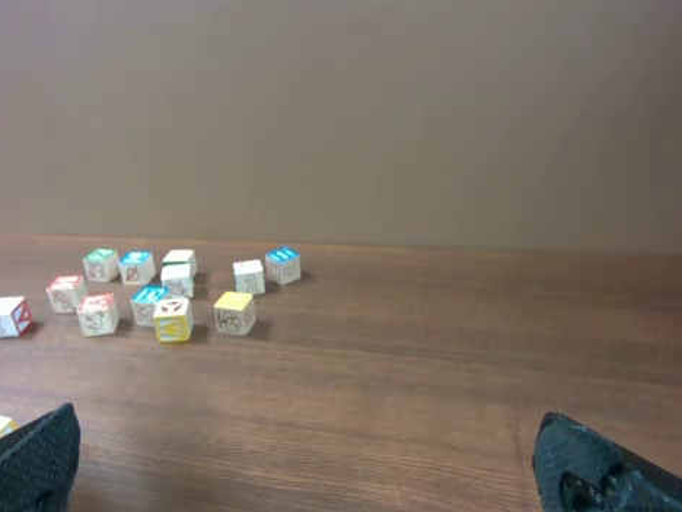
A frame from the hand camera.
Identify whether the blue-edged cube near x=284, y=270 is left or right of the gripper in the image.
From what I can see, left.
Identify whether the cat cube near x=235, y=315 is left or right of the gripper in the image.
From what I can see, left.
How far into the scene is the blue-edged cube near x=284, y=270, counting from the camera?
Close to 53.8 centimetres.
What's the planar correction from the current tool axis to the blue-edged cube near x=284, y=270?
Move 2.8 centimetres to the left and 16.1 centimetres down.
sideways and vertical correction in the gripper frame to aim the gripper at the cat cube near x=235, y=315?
In the tool frame, pointing the fingers straight at the cat cube near x=235, y=315 calls for a shift of 7.0 centimetres to the left and 16.1 centimetres down.
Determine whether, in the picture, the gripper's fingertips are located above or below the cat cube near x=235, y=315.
In the picture, the gripper's fingertips are below the cat cube near x=235, y=315.
